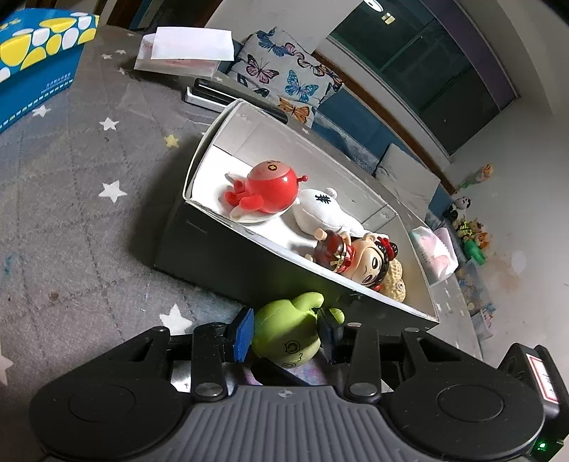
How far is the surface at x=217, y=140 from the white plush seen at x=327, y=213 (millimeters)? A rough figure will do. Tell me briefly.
Somewhere around 154 mm.
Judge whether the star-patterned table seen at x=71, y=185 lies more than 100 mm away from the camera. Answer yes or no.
Yes
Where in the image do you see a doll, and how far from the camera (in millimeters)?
x=366, y=259, 258 mm
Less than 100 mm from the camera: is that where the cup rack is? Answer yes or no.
I can't tell, because I don't see any cup rack.
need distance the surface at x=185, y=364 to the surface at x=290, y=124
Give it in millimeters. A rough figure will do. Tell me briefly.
Somewhere around 499 mm.
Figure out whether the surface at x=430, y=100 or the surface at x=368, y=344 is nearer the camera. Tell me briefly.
It's the surface at x=368, y=344.
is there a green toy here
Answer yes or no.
Yes
